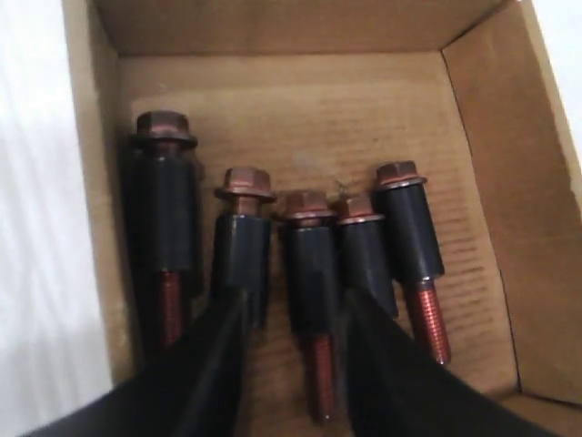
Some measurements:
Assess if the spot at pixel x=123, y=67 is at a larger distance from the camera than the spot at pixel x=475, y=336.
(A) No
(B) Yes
A
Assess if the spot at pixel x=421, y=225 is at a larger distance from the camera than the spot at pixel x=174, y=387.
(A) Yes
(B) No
A
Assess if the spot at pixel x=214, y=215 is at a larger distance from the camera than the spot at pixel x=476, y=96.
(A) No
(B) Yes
A
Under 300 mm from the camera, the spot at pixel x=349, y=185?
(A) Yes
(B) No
A
